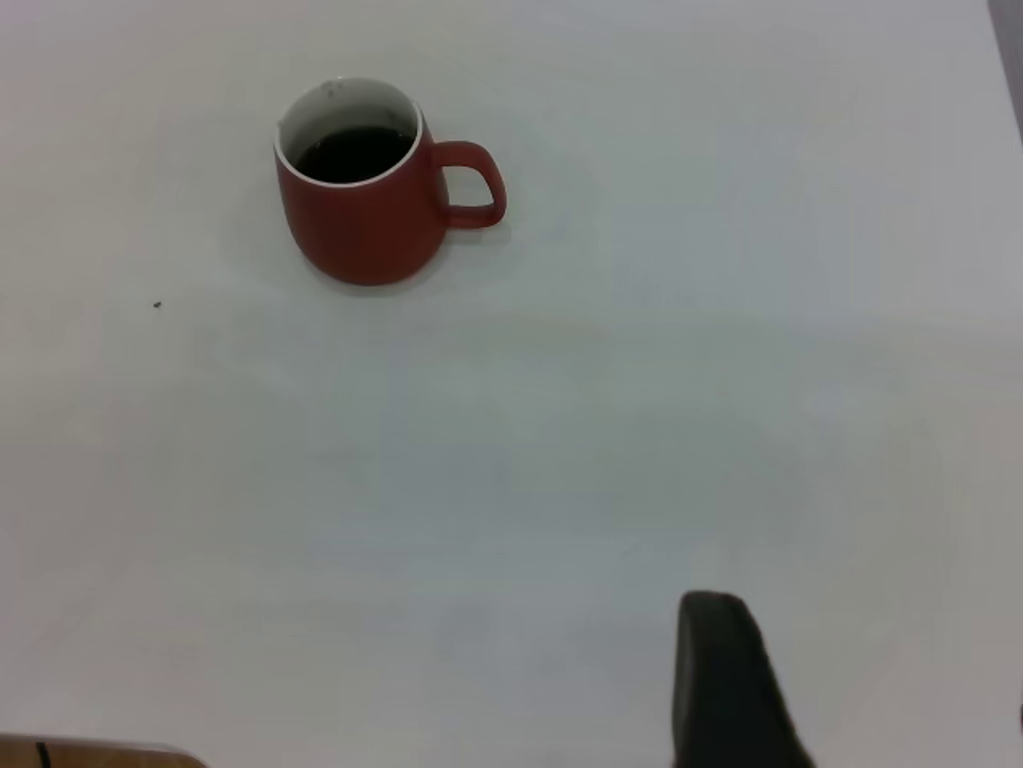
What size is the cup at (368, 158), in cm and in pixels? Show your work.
Physical span ≈ 11.6 cm
Edges: (322, 83), (429, 258)
Span in the image = √((429 − 322)² + (258 − 83)²) = 205 px
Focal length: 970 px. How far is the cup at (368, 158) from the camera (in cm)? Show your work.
Depth = focal length × physical span / span in the image = 970 × 11.6 / 205 = 54.9 cm
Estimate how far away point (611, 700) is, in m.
0.461
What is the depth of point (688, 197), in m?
0.613
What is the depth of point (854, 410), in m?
0.539
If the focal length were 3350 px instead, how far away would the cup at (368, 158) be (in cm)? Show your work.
Depth = focal length × physical span / span in the image = 3350 × 11.6 / 205 = 189.6 cm
